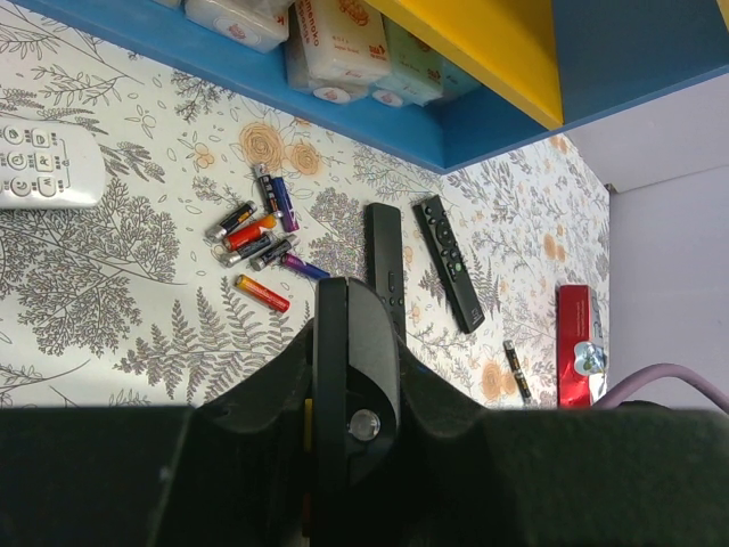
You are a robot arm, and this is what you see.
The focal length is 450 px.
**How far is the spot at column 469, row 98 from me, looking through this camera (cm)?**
47 centimetres

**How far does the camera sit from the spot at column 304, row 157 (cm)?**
37 centimetres

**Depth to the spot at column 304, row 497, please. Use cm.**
8 centimetres

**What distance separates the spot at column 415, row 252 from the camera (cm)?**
46 centimetres

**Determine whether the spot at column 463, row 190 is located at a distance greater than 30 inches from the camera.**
No

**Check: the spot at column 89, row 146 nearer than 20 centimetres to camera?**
No

